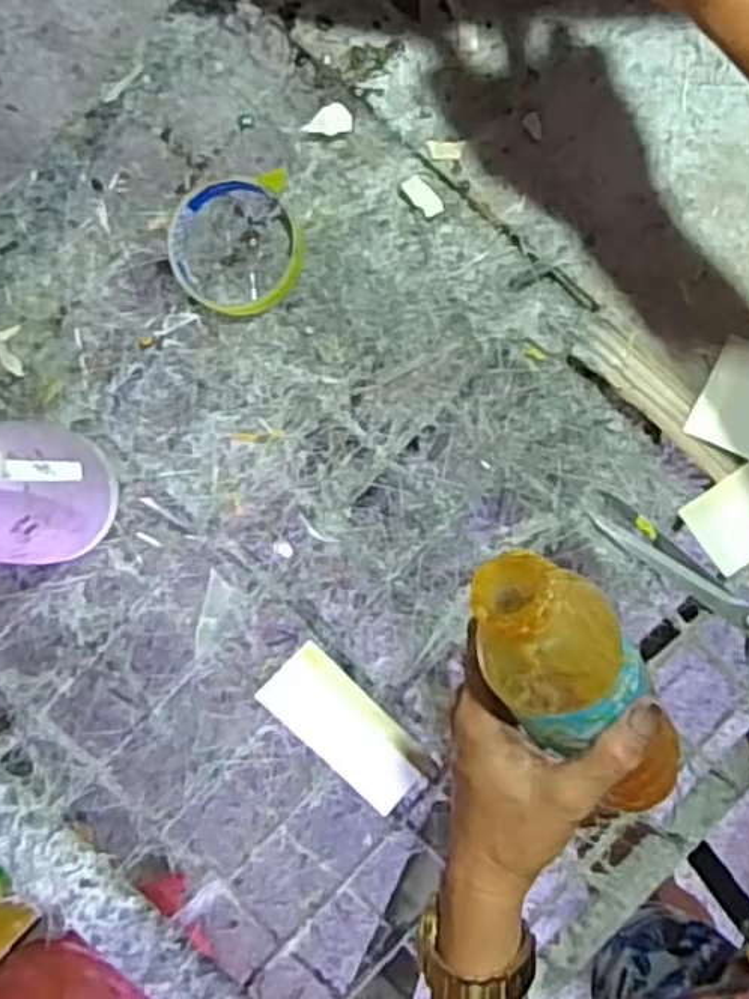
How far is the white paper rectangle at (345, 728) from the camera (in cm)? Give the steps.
Edge pixels: (281, 664), (417, 791)
Actual span ≈ 12.0 cm
Span in the image = √((417 − 281)² + (791 − 664)²) = 186 px
Focal length ≈ 920 px
Depth = focal length × actual span / span in the image = 920 × 12.0 / 186 = 59.4 cm
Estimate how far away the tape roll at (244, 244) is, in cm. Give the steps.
Edge pixels: (235, 177), (235, 318)
Actual span ≈ 9.0 cm
Span in the image = 318 − 177 = 141 px
Depth = focal length × actual span / span in the image = 920 × 9.0 / 141 = 58.7 cm
